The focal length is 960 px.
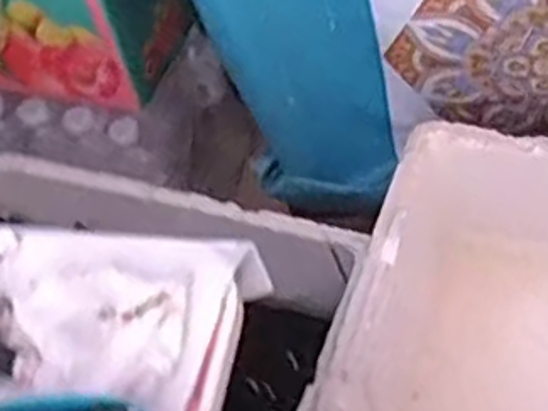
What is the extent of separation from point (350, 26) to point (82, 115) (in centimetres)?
33.2

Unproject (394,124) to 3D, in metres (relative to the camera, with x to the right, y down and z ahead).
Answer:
(0.130, -0.087, 1.021)

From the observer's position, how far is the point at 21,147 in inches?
44.23

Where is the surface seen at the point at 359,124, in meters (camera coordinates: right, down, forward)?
(0.090, -0.085, 0.994)

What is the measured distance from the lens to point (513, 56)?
881 mm

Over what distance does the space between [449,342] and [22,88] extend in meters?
0.561

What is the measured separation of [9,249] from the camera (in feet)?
1.898

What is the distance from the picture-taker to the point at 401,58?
0.928 metres

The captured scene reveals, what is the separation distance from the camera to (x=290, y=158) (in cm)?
100.2

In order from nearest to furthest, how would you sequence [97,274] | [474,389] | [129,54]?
[97,274] → [474,389] → [129,54]

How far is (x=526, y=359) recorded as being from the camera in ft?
2.814

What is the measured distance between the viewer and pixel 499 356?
0.863m

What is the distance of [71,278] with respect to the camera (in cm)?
54.4

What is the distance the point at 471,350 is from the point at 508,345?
35 mm

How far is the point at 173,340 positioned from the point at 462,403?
0.421 m

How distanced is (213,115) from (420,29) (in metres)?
0.397

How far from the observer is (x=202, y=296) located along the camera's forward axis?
53.0cm

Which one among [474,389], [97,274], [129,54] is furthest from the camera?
[129,54]

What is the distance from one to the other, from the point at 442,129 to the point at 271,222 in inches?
7.49

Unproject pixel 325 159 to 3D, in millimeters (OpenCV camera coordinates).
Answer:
(55, -48, 1004)

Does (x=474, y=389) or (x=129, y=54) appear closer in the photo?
(x=474, y=389)

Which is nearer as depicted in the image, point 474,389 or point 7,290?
point 7,290
